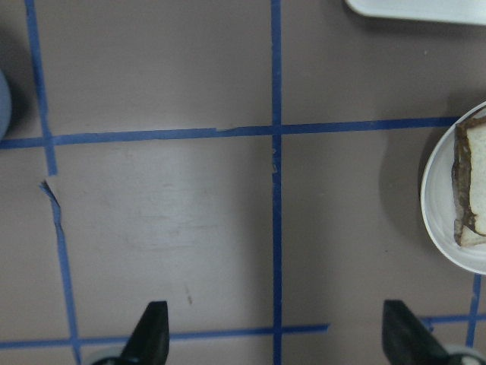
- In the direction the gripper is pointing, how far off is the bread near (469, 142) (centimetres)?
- 18.2 cm.
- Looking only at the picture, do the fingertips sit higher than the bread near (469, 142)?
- No.
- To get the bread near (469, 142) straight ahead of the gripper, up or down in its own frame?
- Up.
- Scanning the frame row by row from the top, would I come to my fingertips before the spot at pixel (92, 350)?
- Yes.
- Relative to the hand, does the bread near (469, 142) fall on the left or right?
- Right.
